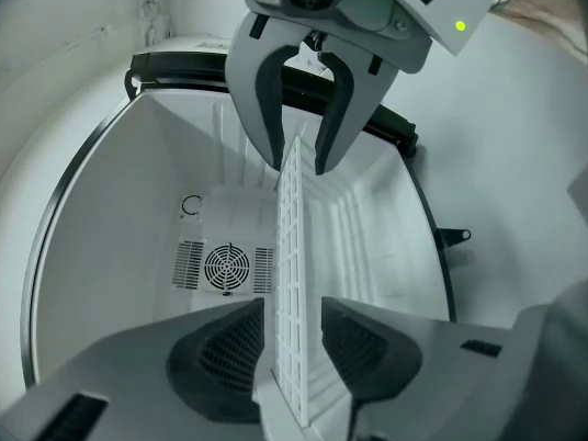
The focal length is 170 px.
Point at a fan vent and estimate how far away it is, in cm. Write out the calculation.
Pixel: (228, 266)
Edge pixels: (210, 284), (243, 251)
Span in the image = √((243 - 210)² + (284 - 251)²) = 47 px
Real span ≈ 9.0 cm
Distance = focal length · real span / span in the image = 170 · 9.0 / 47 = 32.6 cm
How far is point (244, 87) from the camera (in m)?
0.07
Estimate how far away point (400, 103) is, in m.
0.34
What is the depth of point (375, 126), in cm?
25.2
